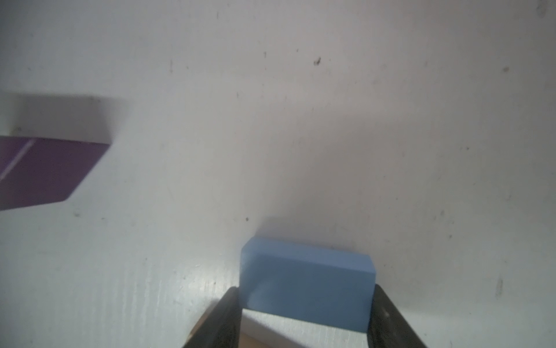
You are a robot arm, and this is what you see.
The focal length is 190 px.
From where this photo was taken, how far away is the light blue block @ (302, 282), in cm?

Somewhere near 8.1 centimeters.

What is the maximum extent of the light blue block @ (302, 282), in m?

I'd guess 0.055 meters.

